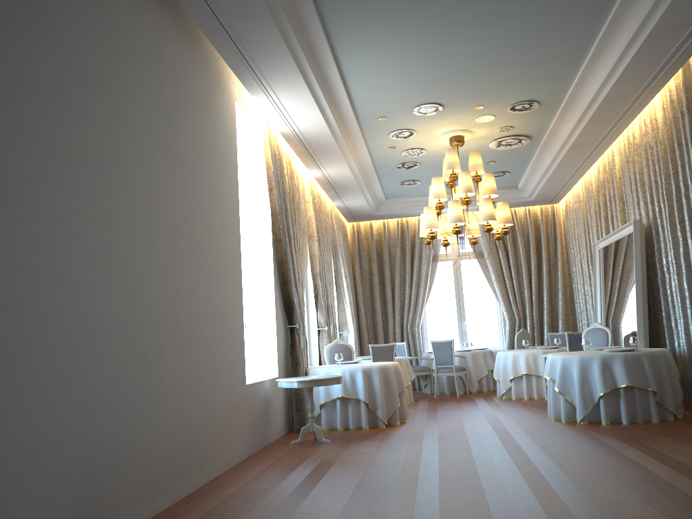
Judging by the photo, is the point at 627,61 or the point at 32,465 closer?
the point at 32,465

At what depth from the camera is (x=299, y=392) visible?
8191mm

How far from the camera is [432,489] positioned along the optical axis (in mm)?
4578

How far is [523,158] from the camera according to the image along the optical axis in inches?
435

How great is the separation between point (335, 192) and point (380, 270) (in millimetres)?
3503

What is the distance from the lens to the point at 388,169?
11239 millimetres

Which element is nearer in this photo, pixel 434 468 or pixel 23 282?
pixel 23 282

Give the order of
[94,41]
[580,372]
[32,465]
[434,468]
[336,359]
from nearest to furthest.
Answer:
[32,465], [94,41], [434,468], [580,372], [336,359]

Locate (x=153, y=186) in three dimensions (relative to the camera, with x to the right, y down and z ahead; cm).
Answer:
(-152, -57, 473)

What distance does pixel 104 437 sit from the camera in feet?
12.4

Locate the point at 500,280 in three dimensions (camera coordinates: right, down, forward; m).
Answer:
(3.55, 0.47, 13.79)

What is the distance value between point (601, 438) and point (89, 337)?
513 centimetres

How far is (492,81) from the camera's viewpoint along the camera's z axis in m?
7.60

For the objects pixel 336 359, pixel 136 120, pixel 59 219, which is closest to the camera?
pixel 59 219

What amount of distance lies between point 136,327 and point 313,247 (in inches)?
249

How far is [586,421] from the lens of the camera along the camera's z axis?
287 inches

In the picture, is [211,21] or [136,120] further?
[211,21]

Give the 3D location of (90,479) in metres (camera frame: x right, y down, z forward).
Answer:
(-1.53, 1.31, 3.58)

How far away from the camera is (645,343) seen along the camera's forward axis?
8.22 metres

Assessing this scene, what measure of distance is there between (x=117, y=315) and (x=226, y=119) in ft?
10.8

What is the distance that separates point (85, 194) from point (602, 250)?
8.91m

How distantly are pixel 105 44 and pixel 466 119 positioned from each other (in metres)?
5.89

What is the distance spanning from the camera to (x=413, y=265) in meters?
14.4
